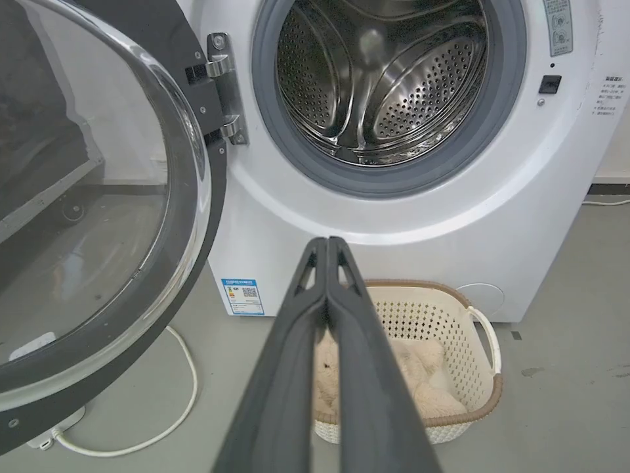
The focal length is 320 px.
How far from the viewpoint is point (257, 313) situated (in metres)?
0.68

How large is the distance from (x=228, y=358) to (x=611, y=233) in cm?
106.4

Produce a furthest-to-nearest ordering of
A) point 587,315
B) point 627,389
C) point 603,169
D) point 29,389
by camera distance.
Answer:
point 603,169
point 587,315
point 627,389
point 29,389

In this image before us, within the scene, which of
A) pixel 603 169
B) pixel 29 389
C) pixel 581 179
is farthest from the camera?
pixel 603 169

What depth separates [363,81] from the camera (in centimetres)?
72.1

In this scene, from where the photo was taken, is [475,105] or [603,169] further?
[603,169]

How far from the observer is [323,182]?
49.5cm

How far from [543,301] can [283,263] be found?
594 millimetres

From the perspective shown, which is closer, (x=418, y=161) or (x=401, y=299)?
(x=418, y=161)

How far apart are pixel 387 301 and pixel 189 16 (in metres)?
0.52

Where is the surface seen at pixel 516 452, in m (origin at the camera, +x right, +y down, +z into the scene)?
(0.315, 0.340, 0.479)

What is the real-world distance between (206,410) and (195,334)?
0.569ft

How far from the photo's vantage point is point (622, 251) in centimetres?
78.2

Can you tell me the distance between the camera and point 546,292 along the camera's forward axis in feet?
2.33

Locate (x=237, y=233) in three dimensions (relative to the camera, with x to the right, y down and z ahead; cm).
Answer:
(-12.9, -0.5, 55.1)

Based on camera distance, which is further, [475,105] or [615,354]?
[615,354]

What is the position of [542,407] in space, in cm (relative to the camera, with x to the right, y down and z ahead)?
(39.3, 29.8, 52.5)

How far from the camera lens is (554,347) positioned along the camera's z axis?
60.8 cm

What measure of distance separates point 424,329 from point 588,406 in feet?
0.99

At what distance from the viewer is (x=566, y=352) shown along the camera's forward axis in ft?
1.95

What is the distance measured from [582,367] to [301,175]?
63.5 cm

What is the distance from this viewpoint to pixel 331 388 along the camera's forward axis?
1.594ft

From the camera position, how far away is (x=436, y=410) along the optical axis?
449mm
